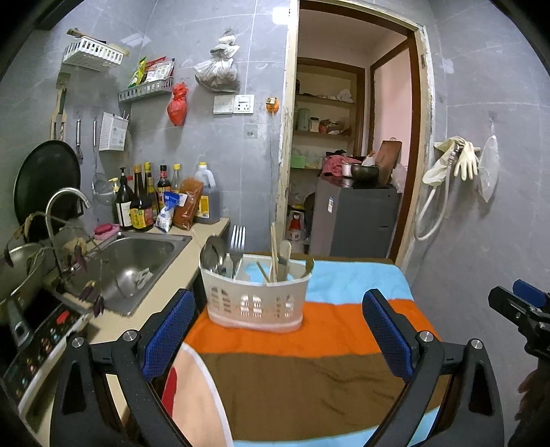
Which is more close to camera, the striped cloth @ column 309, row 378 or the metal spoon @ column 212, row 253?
The striped cloth
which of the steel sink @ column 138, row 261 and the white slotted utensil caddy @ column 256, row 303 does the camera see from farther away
The steel sink
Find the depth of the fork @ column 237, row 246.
Approximately 38 centimeters
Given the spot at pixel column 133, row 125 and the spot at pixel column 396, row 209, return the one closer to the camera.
The spot at pixel column 133, row 125
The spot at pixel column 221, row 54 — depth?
Approximately 61 centimeters
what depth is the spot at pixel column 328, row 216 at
Approximately 145 centimeters
